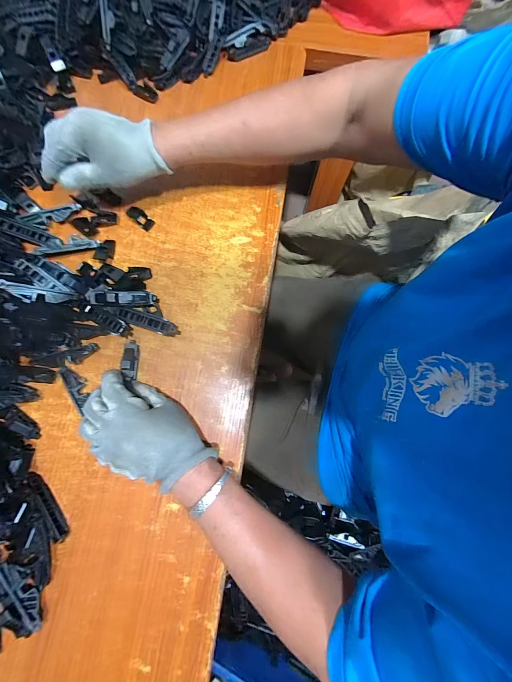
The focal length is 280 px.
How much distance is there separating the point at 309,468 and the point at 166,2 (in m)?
0.75

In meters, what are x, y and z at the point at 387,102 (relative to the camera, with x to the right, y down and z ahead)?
(0.125, -0.227, 0.262)

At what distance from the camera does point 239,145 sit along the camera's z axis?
315 mm

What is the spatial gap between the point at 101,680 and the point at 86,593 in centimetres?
8.5

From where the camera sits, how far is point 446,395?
247 mm

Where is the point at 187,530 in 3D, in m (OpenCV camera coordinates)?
(-0.080, 0.222, 0.323)

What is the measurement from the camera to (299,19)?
1.515ft

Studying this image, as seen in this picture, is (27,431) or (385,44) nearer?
(27,431)

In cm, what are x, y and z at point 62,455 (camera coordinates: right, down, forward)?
(-23.8, 14.1, 33.7)

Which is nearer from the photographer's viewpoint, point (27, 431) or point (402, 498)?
point (402, 498)

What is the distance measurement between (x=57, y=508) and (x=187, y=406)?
18.7 centimetres

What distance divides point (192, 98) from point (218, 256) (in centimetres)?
28.4

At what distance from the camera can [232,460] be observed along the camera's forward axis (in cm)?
33.7

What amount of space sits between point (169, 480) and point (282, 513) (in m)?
0.45

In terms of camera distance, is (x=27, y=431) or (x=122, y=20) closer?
(x=27, y=431)

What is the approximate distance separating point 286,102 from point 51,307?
0.36 meters

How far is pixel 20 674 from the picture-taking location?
0.29 metres

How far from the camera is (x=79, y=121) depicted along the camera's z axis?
0.941 feet

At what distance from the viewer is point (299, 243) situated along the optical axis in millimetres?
514

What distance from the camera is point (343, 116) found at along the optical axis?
0.29m

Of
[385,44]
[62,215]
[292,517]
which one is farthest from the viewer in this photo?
[292,517]

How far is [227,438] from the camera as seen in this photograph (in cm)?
34.2

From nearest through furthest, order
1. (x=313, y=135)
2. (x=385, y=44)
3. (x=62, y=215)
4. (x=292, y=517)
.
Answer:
(x=313, y=135) → (x=62, y=215) → (x=385, y=44) → (x=292, y=517)
